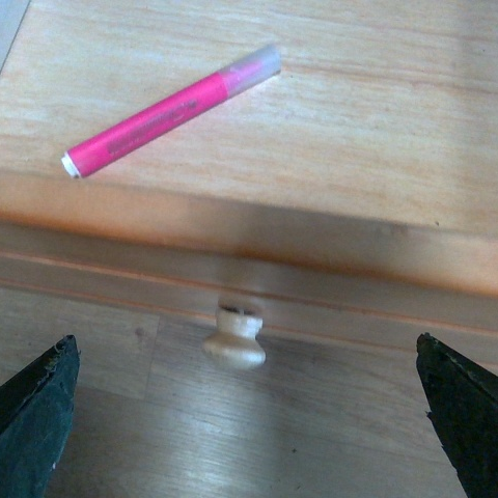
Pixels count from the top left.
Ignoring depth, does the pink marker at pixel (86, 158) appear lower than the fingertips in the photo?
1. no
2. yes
1
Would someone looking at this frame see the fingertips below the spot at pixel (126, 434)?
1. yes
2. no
2
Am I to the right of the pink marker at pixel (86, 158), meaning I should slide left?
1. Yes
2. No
1
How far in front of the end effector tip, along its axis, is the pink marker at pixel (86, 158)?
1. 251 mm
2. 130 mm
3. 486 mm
2
